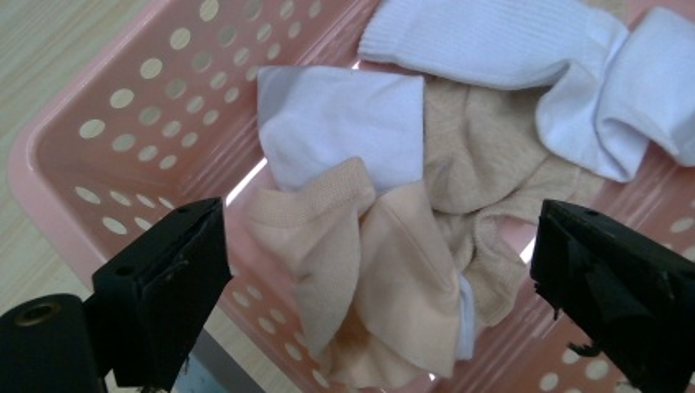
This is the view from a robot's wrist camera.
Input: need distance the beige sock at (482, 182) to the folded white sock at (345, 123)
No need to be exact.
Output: Somewhere around 7 centimetres.
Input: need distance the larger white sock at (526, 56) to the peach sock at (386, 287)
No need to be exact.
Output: Somewhere around 13 centimetres.
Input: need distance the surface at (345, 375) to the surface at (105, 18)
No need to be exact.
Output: Somewhere around 24 centimetres.
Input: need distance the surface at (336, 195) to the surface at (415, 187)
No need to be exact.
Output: Somewhere around 3 centimetres.
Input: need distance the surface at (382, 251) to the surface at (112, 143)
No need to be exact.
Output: Somewhere around 11 centimetres.
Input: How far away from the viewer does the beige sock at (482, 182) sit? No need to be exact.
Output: 16 centimetres.
